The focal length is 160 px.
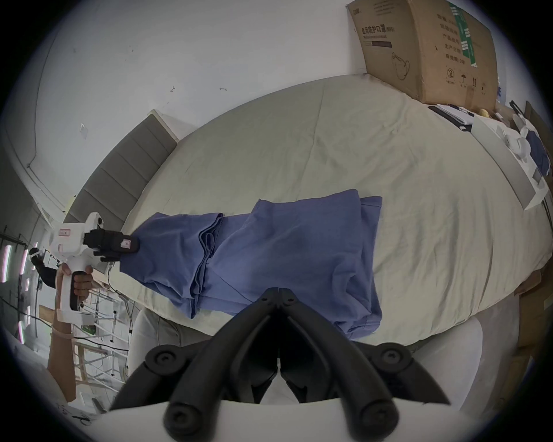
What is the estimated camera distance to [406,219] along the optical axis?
187 millimetres

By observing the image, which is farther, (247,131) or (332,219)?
(247,131)

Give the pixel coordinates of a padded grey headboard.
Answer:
(120, 179)

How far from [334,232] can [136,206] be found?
39.76 inches

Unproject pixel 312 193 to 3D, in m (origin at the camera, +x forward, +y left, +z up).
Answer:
(0.273, -0.061, 0.047)

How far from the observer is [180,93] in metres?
0.816

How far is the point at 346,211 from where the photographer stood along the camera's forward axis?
211 mm

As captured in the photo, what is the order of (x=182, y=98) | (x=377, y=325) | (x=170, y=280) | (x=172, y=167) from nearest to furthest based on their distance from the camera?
(x=377, y=325)
(x=170, y=280)
(x=172, y=167)
(x=182, y=98)

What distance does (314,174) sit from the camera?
0.296m

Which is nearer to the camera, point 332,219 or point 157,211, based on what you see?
point 332,219

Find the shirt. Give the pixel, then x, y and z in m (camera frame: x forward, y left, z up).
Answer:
[284, 238], at (0.224, -0.011, -0.024)

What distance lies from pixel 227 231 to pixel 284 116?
46.5cm

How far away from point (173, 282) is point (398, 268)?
339mm

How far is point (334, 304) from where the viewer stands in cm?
15.1

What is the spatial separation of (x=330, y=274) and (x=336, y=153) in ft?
0.807

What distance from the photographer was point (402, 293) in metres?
0.144

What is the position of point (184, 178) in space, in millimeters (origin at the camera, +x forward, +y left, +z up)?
(537, 339, 156)

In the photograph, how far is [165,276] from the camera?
235 mm

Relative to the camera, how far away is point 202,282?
241 millimetres
